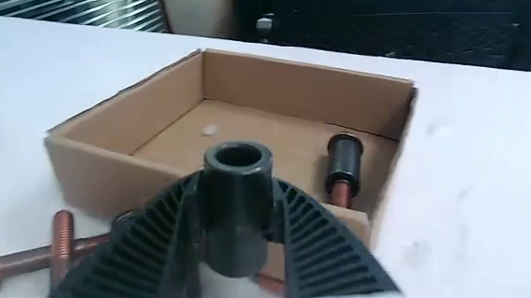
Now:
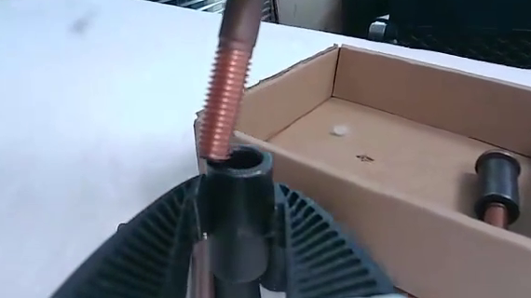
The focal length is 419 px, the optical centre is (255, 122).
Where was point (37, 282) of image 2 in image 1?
out of view
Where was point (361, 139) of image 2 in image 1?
[231, 136]
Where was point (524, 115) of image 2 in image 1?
[367, 98]
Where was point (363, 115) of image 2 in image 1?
[234, 113]
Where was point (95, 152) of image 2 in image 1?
out of view
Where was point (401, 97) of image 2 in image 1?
[265, 93]
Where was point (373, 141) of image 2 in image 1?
[241, 137]
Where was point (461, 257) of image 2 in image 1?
hidden
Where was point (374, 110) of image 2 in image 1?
[244, 108]
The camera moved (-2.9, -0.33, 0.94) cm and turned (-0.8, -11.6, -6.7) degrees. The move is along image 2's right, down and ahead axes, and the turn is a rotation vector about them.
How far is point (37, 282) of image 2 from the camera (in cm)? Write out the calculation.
In image 1: out of view, so can't triangulate
Depth by eye: about 18.6 cm
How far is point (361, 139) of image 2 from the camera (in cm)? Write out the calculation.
In image 1: (231, 136)
Lens distortion: small
Corrected for the turn = (231, 136) rotated by (0.8, 11.6, 6.7) degrees = (315, 132)
Shift in x = 315 - 361 = -46 px
Pixels from centre = 315 - 255 = 60 px
Depth = (focal length * move right - pixels from centre * move ahead) / shift = (419 * (-2.9) - 60 * 0.94) / (-46) = (-1215.1 - 56.4) / (-46) = -1271.5 / (-46) = 27.6 cm
